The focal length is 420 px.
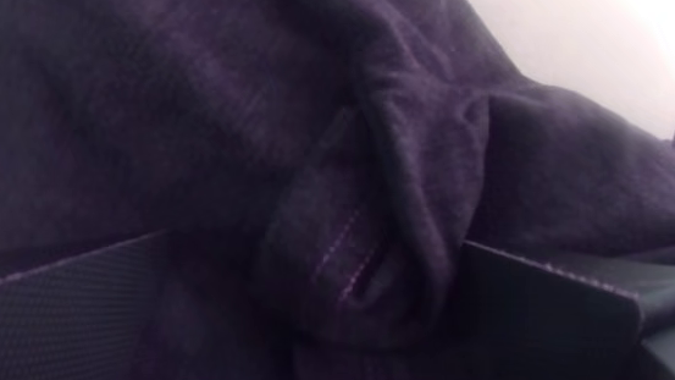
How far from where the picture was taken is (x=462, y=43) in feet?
0.352

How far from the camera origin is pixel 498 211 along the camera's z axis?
99mm

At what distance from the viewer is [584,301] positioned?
55 mm

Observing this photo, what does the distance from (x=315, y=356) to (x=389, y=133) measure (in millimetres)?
52

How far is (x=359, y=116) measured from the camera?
0.093m

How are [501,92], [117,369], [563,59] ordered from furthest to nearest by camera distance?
[563,59] → [501,92] → [117,369]

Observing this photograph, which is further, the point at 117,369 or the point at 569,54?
the point at 569,54

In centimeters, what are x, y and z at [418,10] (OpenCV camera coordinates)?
(2.2, -4.7, 10.3)

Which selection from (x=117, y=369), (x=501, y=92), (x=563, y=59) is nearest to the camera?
(x=117, y=369)

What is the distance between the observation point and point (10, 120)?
0.090m

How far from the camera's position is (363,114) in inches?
3.67

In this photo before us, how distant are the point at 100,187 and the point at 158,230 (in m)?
0.019

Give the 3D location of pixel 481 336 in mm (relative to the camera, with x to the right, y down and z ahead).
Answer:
(31, 32, 83)

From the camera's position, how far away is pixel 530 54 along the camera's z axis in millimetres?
136

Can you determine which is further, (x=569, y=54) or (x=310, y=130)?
(x=569, y=54)

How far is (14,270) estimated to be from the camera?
47mm

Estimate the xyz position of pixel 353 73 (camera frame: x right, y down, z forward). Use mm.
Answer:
(4, -27, 97)

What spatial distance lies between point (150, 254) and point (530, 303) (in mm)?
79

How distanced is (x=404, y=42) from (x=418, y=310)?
0.204 ft

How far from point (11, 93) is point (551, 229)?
0.495 feet

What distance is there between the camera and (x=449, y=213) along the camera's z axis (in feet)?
0.291

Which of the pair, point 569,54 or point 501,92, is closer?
point 501,92

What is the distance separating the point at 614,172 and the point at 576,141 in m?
0.016
